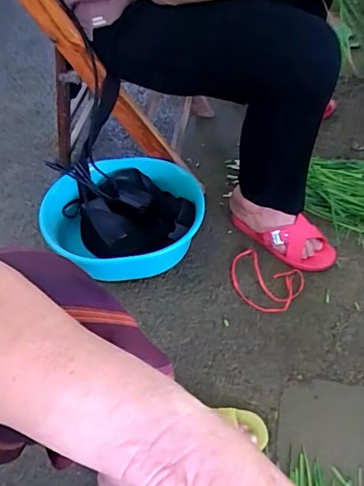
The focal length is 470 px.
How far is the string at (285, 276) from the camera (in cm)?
92.1
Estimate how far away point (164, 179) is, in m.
0.896
